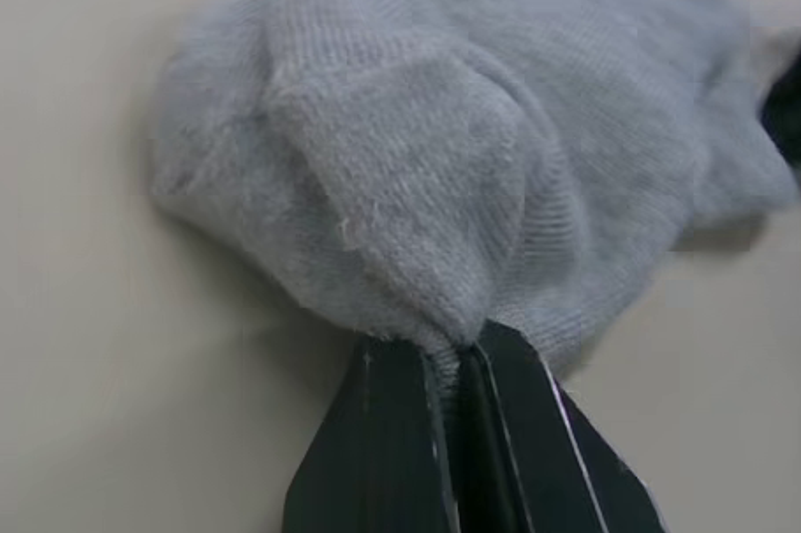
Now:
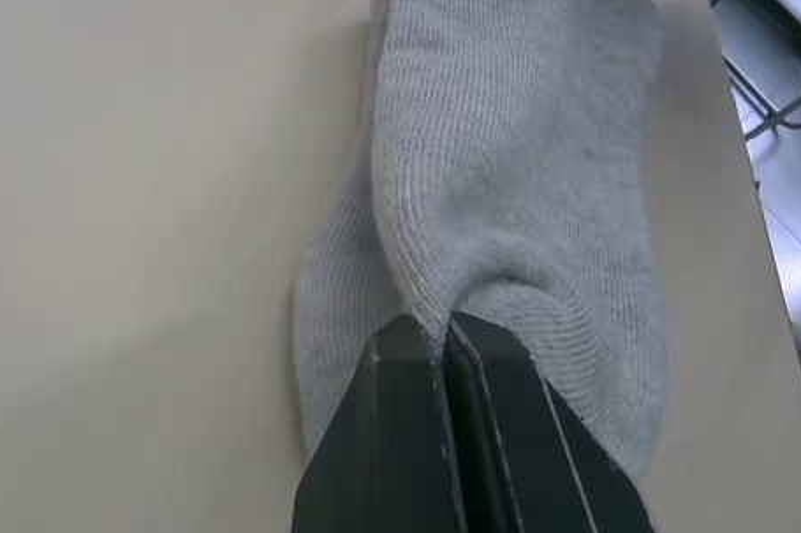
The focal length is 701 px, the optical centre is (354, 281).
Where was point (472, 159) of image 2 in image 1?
moved
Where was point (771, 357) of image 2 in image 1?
out of view
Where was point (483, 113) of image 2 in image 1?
moved
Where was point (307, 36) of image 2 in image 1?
hidden
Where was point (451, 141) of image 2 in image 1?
moved
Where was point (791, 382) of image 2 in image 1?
out of view
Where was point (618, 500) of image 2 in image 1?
on the gripper
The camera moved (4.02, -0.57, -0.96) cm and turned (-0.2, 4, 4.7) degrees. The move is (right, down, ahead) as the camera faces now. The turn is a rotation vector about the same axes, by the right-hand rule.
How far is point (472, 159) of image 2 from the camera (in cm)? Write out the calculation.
Same point in image 1: it moved, so can't triangulate
Depth ≈ 13.3 cm
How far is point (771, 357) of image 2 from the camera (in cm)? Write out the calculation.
Same point in image 1: out of view, so can't triangulate
Depth ≈ 19.2 cm
